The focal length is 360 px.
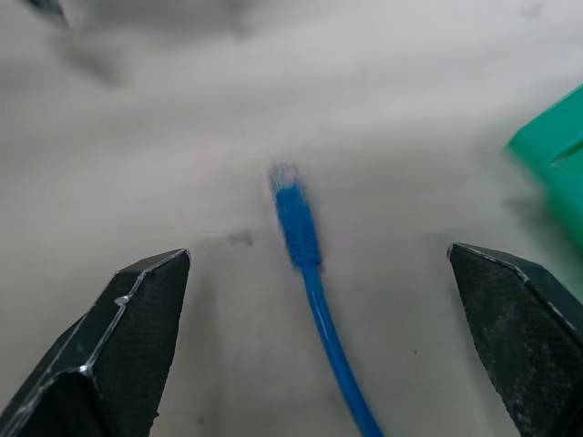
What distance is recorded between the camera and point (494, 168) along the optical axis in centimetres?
12.2

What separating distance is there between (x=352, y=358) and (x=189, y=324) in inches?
1.77

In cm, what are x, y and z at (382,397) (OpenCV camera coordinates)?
(2.3, 4.4, 8.8)

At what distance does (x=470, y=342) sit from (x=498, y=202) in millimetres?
48

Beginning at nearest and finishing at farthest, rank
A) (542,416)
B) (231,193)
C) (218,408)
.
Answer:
(542,416)
(218,408)
(231,193)

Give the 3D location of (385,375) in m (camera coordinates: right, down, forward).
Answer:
(0.025, 0.040, 0.091)

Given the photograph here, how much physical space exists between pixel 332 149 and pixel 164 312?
8.0cm

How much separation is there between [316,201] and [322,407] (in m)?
0.06

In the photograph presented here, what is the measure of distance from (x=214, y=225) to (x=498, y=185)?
0.310 feet

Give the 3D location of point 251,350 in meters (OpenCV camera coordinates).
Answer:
(-0.009, 0.036, 0.096)

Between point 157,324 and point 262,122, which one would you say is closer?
point 157,324

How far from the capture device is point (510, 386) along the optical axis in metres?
0.07

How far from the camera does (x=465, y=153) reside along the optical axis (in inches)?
4.94

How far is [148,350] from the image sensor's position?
0.07 m

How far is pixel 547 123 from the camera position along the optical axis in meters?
0.10

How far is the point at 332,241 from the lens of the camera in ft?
0.36

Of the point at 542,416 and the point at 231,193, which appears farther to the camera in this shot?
the point at 231,193

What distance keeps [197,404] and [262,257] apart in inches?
1.71

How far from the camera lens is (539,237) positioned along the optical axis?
0.11 meters

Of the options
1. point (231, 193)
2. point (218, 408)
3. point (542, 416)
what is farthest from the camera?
point (231, 193)

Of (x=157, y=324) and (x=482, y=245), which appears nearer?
(x=157, y=324)

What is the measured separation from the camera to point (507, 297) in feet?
0.24

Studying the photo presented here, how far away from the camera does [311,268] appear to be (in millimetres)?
104
